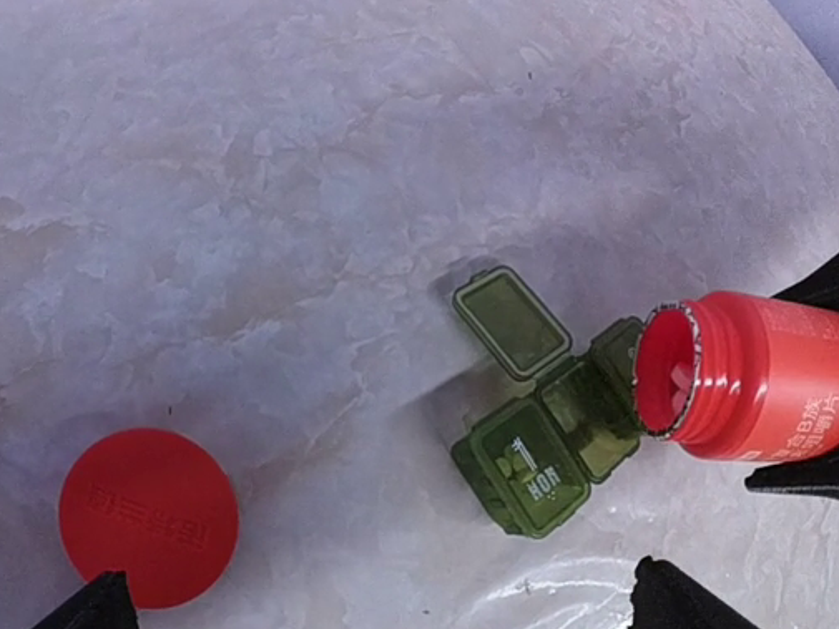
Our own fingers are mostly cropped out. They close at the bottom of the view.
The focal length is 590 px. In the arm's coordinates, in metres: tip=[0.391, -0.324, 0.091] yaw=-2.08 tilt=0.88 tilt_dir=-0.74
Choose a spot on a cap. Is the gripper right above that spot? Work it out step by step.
Cap: pixel (148, 510)
Spot straight below the gripper: (311, 581)
Error right in the picture ≈ -0.047 m
Error up in the picture ≈ 0.019 m
Picture right, in the arm's axes = (cos(yaw), sin(yaw)) = (cos(-2.08), sin(-2.08)) = (-0.487, -0.873)
Picture up, in the arm's axes = (-sin(yaw), cos(yaw)) = (0.873, -0.487)
Move = error right × picture right + error up × picture up = -0.047 × (-0.487, -0.873) + 0.019 × (0.873, -0.487) = (0.039, 0.032) m
New position = tip + move = (0.391, -0.324) + (0.039, 0.032) = (0.430, -0.292) m
Distance to move = √(0.039² + 0.032²) = 0.050 m
Lined up (within 0.02 m)? 0.050 ≥ 0.02, so no
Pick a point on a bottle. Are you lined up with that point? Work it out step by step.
Bottle: pixel (743, 377)
Spot straight below the gripper: (311, 581)
Error right in the picture ≈ 0.101 m
Error up in the picture ≈ 0.046 m
Picture right, in the arm's axes = (cos(yaw), sin(yaw)) = (cos(-2.08), sin(-2.08)) = (-0.487, -0.873)
Picture up, in the arm's axes = (-sin(yaw), cos(yaw)) = (0.873, -0.487)
Move = error right × picture right + error up × picture up = 0.101 × (-0.487, -0.873) + 0.046 × (0.873, -0.487) = (-0.009, -0.111) m
New position = tip + move = (0.391, -0.324) + (-0.009, -0.111) = (0.382, -0.435) m
Distance to move = √((-0.009)² + (-0.111)²) = 0.111 m
Lined up (within 0.02 m)? 0.111 ≥ 0.02, so no
